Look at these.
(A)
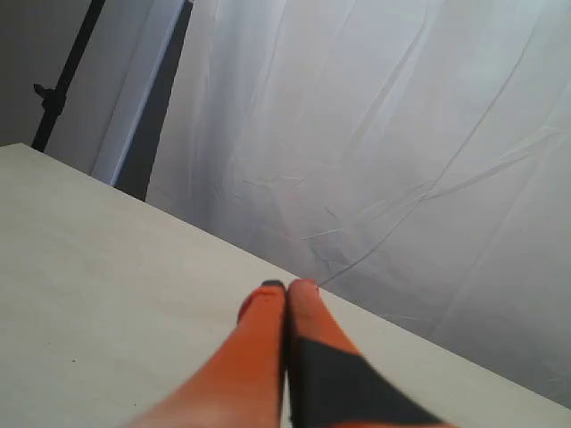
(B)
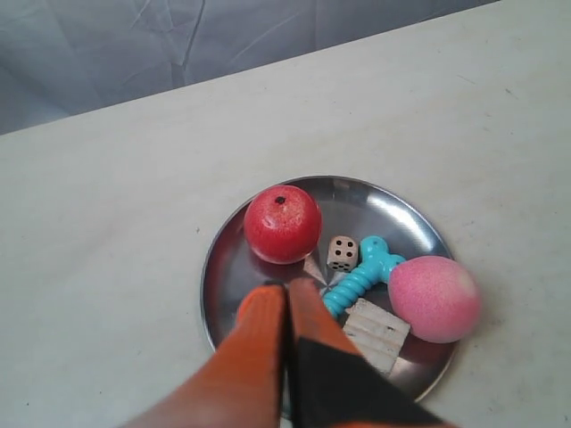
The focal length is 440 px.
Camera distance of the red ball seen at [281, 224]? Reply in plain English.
The red ball seen at [281, 224] sits about 42.6 cm away.
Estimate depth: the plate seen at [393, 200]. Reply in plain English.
That's 50.2 cm.
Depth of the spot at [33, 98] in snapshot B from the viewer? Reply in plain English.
The spot at [33, 98] in snapshot B sits about 77.6 cm away.
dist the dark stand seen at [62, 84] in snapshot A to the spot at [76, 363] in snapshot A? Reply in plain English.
It's about 60.8 cm.
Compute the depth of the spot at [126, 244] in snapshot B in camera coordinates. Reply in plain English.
I'd estimate 50.1 cm.
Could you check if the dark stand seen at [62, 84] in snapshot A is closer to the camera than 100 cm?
yes
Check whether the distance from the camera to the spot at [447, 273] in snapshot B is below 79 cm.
yes
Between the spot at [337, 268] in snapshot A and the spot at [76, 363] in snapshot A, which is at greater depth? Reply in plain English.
The farther one is the spot at [337, 268] in snapshot A.
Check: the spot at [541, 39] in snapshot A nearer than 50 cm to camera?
no
